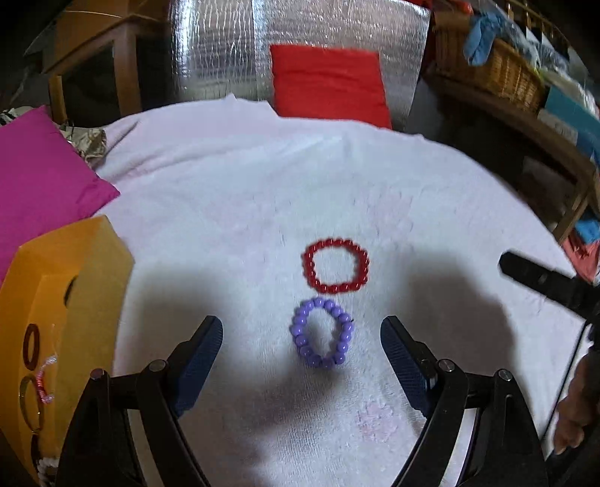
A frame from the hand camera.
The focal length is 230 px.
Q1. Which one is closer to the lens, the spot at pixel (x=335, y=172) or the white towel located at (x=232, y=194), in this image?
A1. The white towel located at (x=232, y=194)

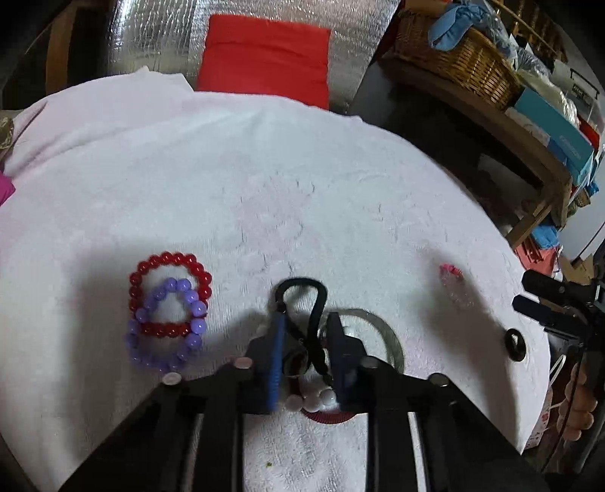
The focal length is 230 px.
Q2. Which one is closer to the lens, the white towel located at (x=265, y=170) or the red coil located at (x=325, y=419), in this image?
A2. The red coil

